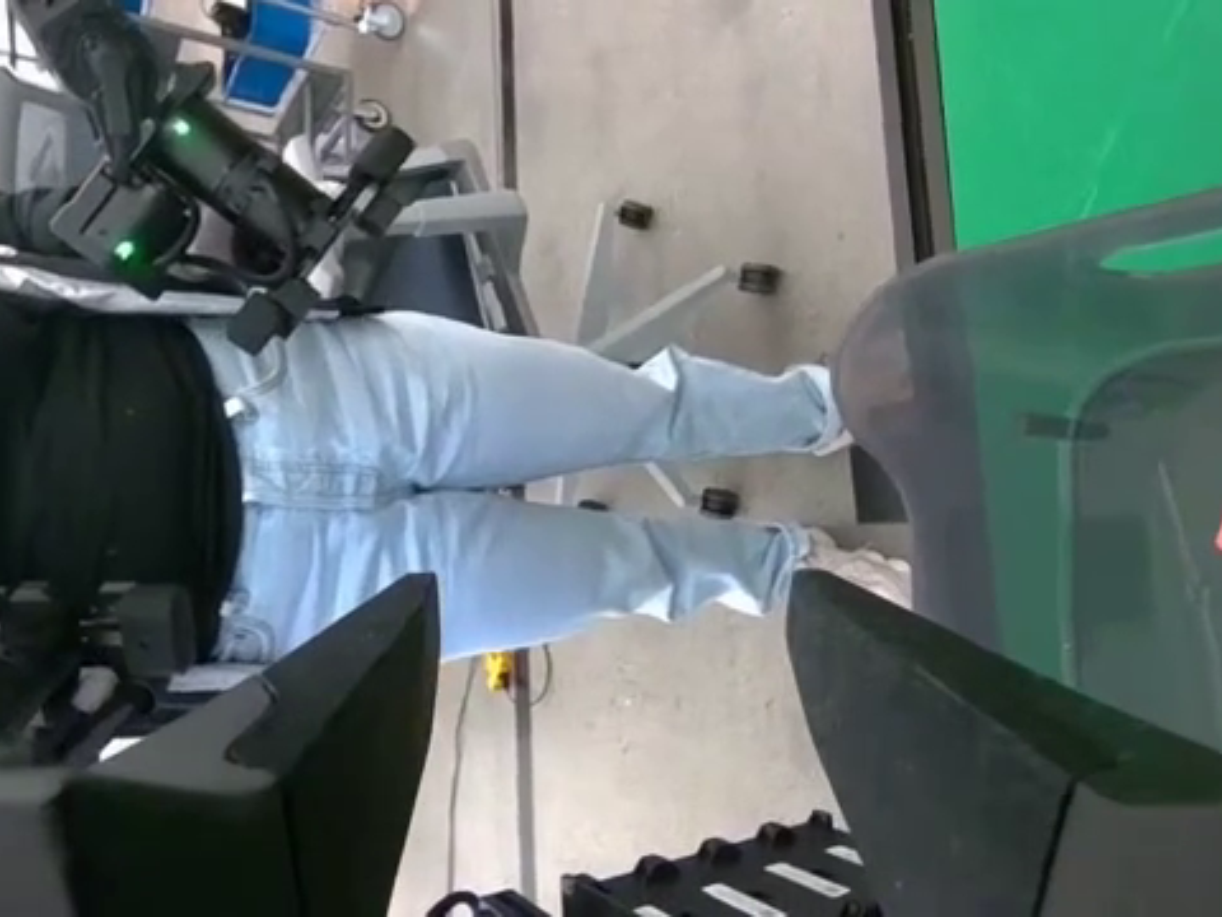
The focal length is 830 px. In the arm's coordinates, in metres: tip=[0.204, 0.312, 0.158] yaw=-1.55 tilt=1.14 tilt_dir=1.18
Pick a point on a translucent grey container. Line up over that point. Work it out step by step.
Translucent grey container: pixel (1139, 436)
Where the gripper would land: (1199, 555)
Gap right in the picture: about -0.011 m
Gap up in the picture: about 0.025 m
Picture right, in the arm's axes = (cos(yaw), sin(yaw)) = (cos(-1.55), sin(-1.55)) = (0.021, -1.000)
Picture up, in the arm's axes = (-sin(yaw), cos(yaw)) = (1.000, 0.021)
Move = gap right * picture right + gap up * picture up = -0.011 * (0.021, -1.000) + 0.025 * (1.000, 0.021) = (0.025, 0.012) m
Goal = tip + move = (0.204, 0.312) + (0.025, 0.012) = (0.229, 0.324) m
Distance to move = sqrt(0.025^2 + 0.012^2) = 0.028 m
Lined up already (within 0.02 m)? 0.028 >= 0.02, so no
